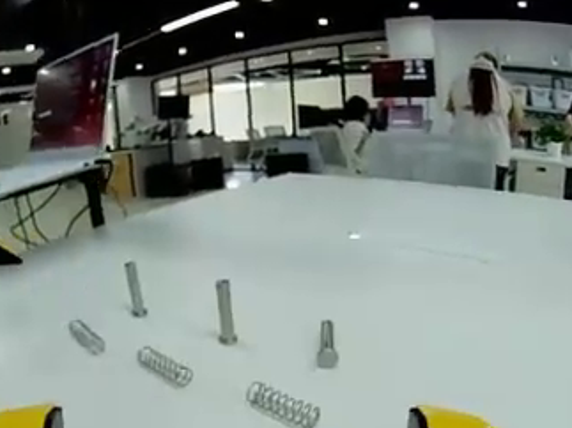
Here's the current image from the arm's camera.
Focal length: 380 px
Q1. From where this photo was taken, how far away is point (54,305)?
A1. 37.0 centimeters

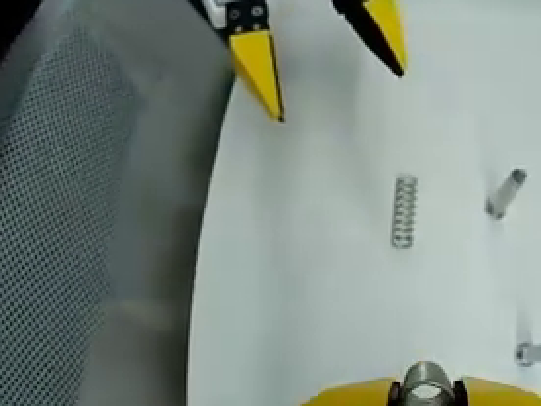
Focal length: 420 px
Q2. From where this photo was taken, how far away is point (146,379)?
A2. 29.1 centimeters

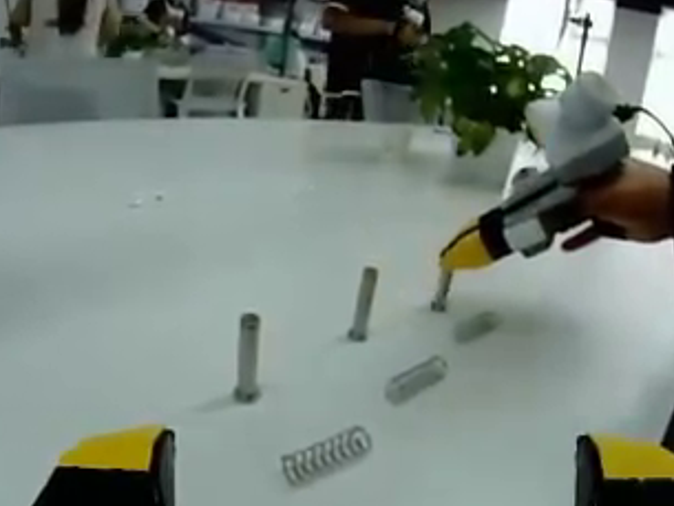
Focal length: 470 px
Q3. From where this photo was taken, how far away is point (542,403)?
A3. 30.2 centimeters

